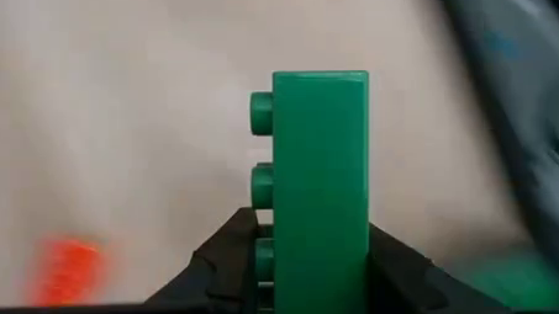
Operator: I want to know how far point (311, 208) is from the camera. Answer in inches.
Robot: 2.9in
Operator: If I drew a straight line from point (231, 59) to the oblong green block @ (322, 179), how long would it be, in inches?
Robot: 8.9in
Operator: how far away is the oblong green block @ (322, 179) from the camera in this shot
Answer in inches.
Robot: 2.9in
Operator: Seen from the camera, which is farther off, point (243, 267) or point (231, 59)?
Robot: Point (231, 59)
